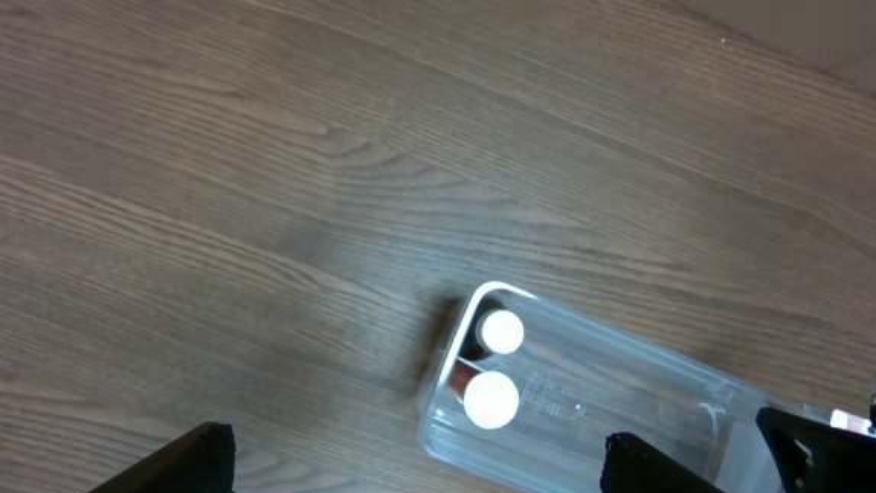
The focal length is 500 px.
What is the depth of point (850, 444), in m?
0.33
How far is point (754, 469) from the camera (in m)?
0.48
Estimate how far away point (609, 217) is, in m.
0.47
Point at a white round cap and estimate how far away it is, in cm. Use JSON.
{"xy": [492, 397], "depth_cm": 30.2}
